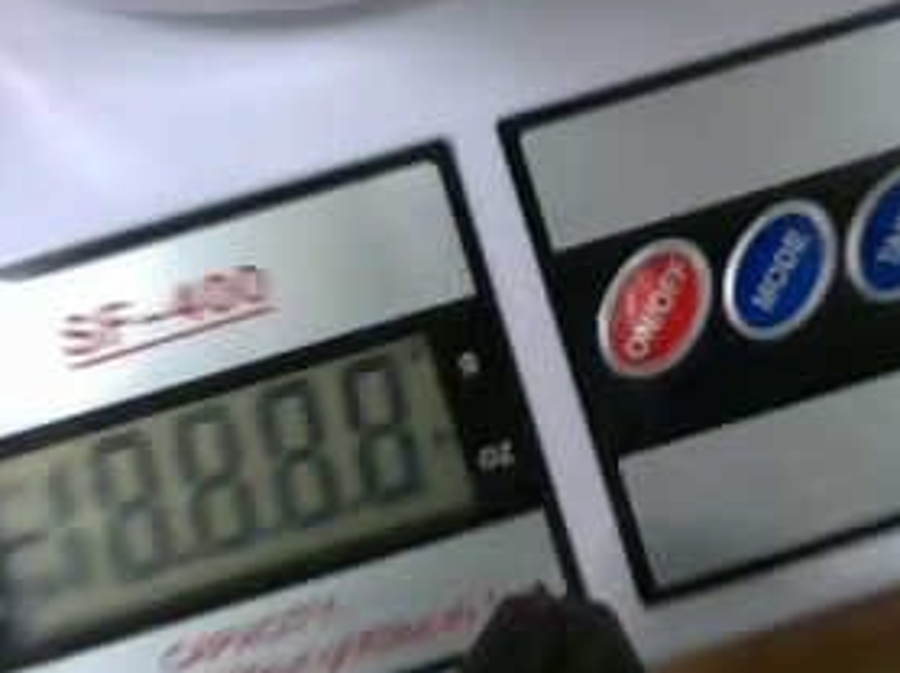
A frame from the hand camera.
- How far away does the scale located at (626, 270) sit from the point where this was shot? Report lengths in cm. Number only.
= 11.4
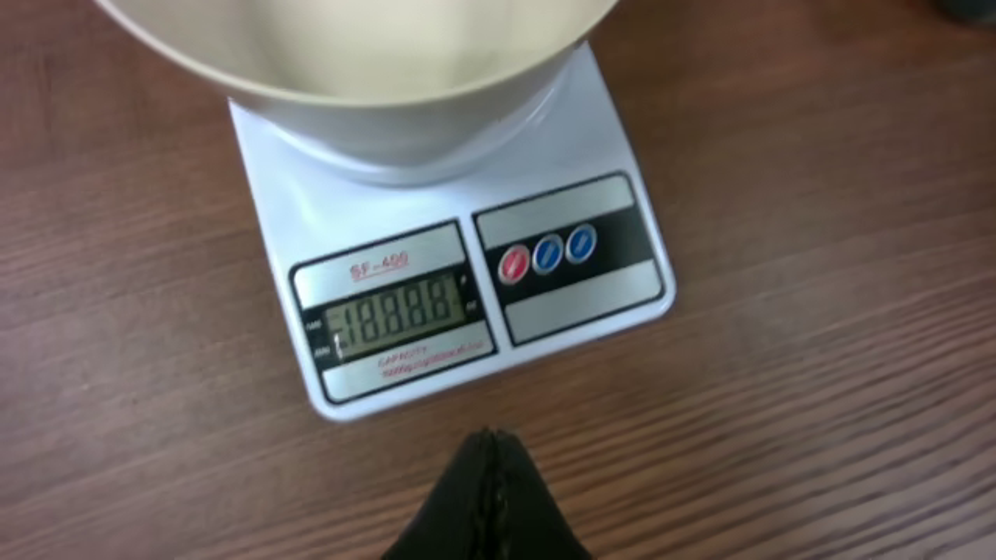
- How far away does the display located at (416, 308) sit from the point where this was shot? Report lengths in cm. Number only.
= 19.4
